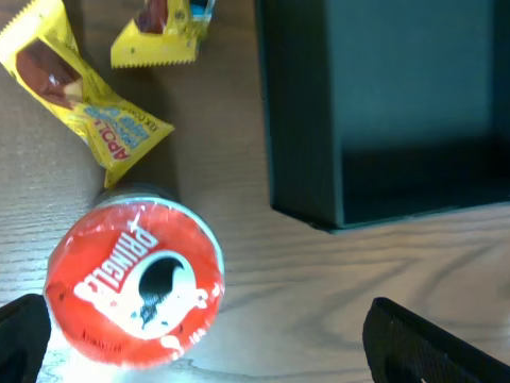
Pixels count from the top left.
To land the fingertips on the packet at (x=157, y=40), translate the gripper 2.7 centimetres left, 6.3 centimetres up and 14.7 centimetres forward.
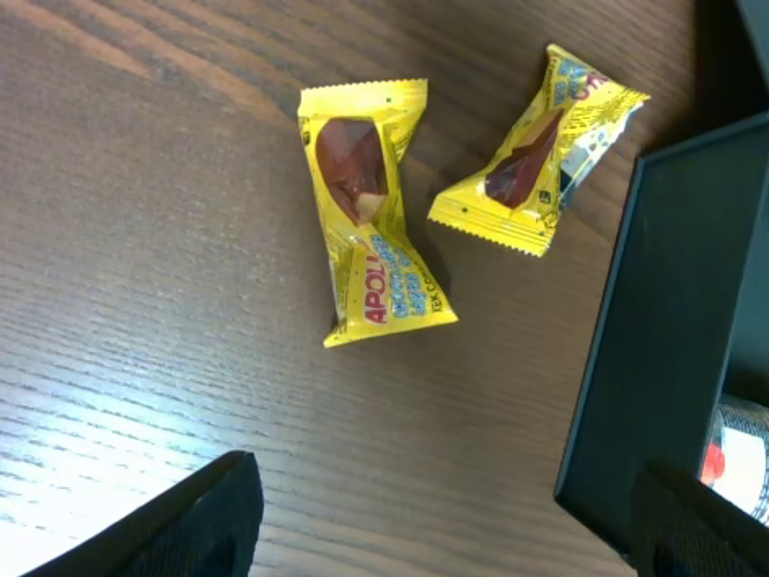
To land the fingertips on the packet at (x=357, y=116), translate the gripper 3.4 centimetres left, 4.3 centimetres up and 15.1 centimetres forward.
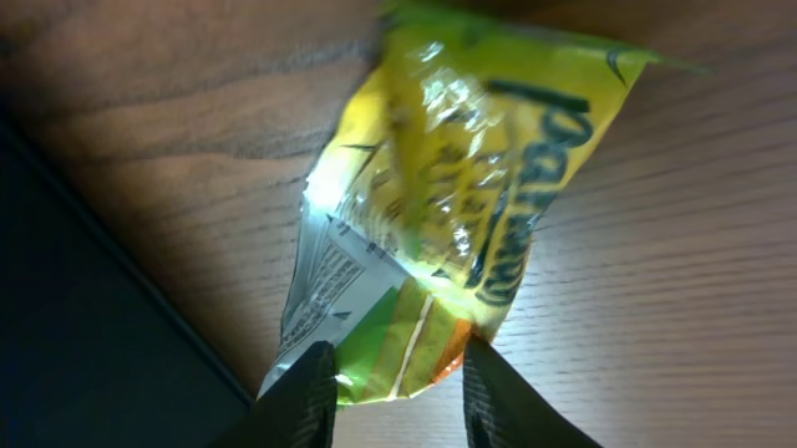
To land the fingertips on the packet, translate the gripper 1.6 centimetres right, 5.8 centimetres up and 0.4 centimetres forward.
